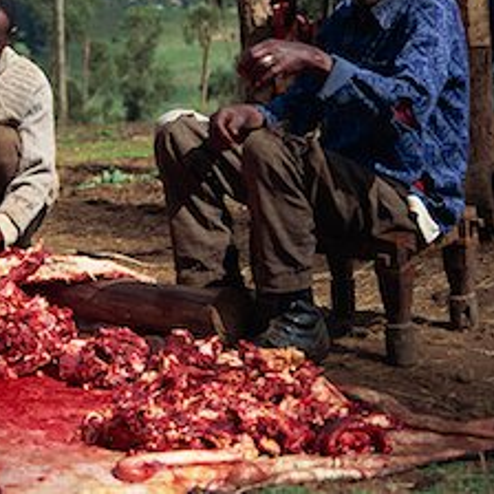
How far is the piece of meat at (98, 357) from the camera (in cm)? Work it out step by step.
Endpoints: (59, 378), (145, 337)
Actual span ≈ 33.8 cm
Span in the image = √((145 - 59)² + (378 - 337)²) = 95 px
Focal length ≈ 1400 px
Distance = focal length · actual span / span in the image = 1400 · 33.8 / 95 = 498.1 cm
